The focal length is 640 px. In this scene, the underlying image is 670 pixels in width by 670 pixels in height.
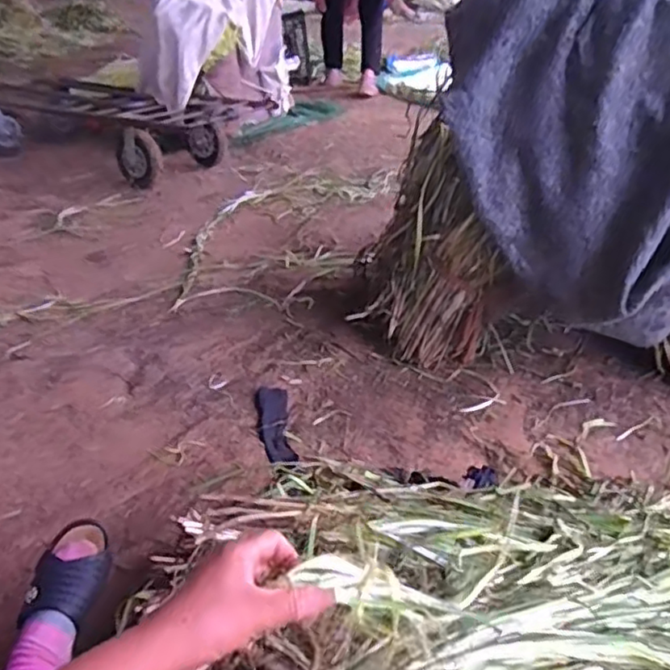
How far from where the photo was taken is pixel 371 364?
129.1cm

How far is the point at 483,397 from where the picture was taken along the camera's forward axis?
3.970 ft

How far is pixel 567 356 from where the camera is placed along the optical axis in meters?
1.304

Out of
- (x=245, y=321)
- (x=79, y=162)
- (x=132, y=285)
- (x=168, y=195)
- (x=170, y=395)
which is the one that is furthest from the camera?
(x=79, y=162)

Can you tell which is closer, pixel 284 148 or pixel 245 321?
pixel 245 321

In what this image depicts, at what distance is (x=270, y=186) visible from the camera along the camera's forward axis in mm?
2063

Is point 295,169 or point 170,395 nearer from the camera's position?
point 170,395

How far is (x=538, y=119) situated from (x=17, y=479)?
1046mm

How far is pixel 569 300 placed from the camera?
3.528ft

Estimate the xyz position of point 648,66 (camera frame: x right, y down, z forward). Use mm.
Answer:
(473, -405, 970)

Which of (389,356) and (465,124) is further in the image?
(389,356)

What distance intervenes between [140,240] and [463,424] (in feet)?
3.488

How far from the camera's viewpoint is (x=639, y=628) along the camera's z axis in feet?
2.437

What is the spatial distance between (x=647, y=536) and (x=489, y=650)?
36.2 centimetres

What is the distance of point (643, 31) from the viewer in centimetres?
95.5

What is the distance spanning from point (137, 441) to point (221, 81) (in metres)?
1.494

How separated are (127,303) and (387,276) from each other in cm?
63.5

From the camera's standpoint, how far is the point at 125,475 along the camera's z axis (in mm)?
1071

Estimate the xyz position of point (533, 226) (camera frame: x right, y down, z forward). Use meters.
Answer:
(0.336, -0.183, 1.087)

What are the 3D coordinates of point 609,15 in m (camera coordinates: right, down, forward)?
(0.423, -0.492, 0.991)

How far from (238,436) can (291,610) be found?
71.1 centimetres

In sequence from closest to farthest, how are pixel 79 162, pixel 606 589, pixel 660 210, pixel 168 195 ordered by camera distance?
pixel 606 589
pixel 660 210
pixel 168 195
pixel 79 162

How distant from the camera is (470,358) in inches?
50.79
